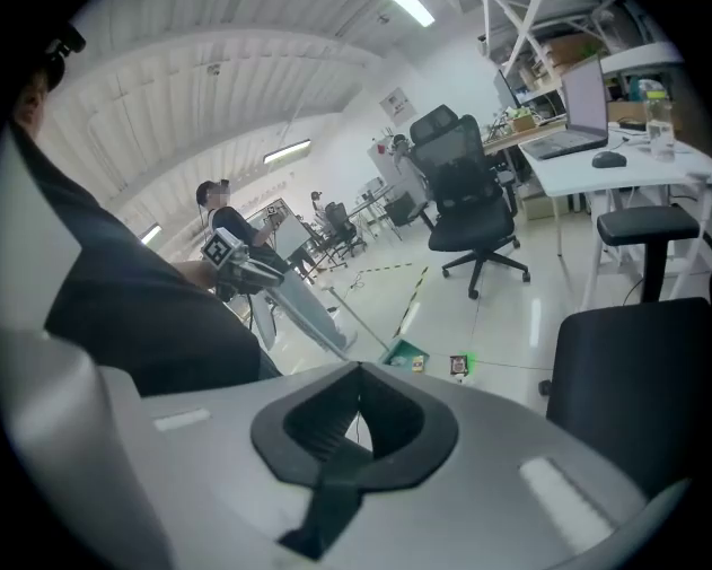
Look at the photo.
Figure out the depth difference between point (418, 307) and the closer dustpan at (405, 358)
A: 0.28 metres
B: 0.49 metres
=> A
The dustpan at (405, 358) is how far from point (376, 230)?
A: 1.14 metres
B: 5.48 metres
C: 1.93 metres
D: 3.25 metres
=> D
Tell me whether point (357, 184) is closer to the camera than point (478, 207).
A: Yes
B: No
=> B
